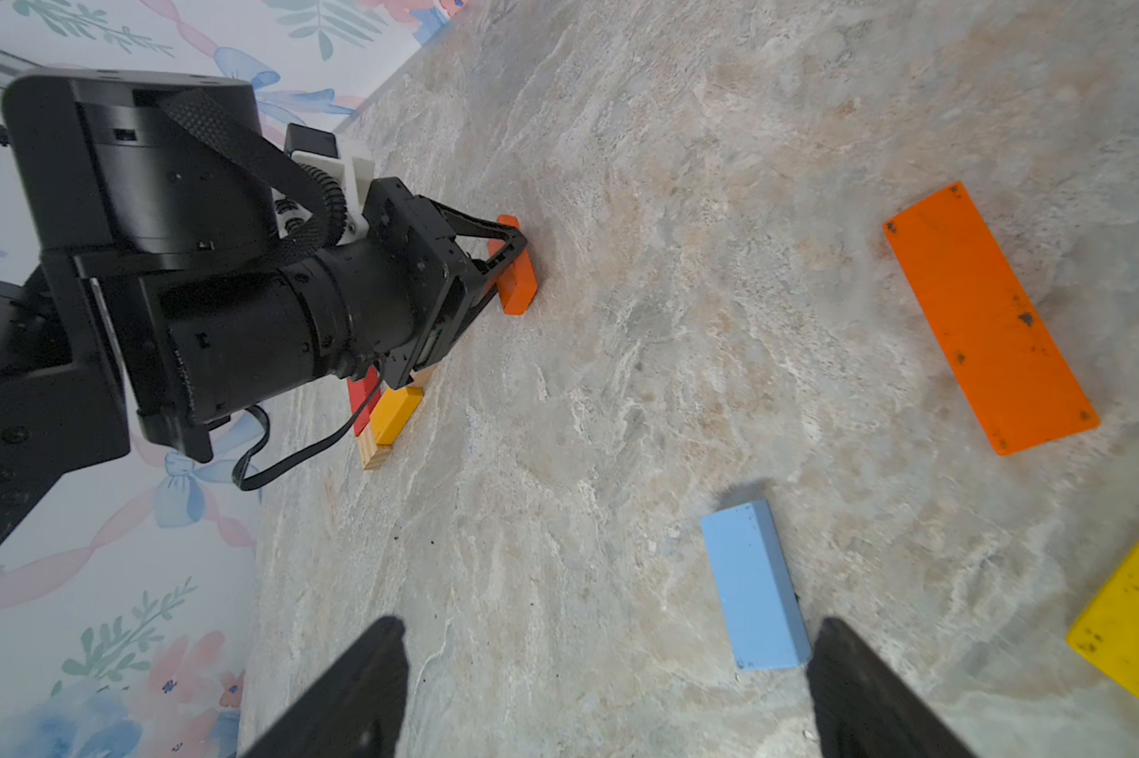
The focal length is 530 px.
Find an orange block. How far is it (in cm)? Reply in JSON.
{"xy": [1008, 365], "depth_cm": 18.0}
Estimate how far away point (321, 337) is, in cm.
24.2
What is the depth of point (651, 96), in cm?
32.2
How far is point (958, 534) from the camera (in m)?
0.195
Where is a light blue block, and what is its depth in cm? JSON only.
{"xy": [766, 629], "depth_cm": 21.9}
